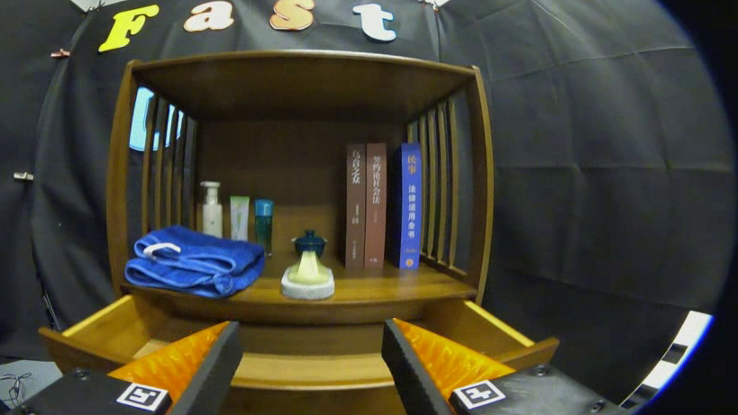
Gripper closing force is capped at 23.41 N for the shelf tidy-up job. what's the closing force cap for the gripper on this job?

The gripper closing force is capped at 23.41 N.

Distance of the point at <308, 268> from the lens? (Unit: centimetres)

38.0 cm

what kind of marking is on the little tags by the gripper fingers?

They have black-and-white square fiducial-style patterns.

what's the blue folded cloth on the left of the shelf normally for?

It's a towel, normally used for drying or wiping things.

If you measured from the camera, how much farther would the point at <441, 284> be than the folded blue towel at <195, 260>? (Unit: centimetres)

9.9 cm

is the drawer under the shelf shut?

No, the drawer is pulled open.

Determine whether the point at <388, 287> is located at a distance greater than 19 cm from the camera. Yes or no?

Yes

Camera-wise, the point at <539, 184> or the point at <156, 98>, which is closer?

The point at <156, 98>

